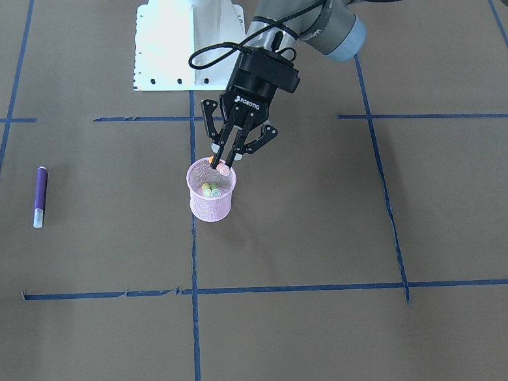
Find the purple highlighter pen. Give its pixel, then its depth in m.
(42, 180), 0.905 m
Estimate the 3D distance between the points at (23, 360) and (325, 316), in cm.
53.9
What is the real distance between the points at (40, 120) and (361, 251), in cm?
73.0
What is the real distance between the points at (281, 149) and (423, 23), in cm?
55.1
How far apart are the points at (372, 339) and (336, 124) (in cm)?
48.1
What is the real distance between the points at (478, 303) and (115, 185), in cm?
74.1
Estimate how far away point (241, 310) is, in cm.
82.1
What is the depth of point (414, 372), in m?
0.788
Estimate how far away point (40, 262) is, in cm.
84.5
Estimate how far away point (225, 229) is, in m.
0.887
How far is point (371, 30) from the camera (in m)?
1.132
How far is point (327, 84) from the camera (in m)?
1.057
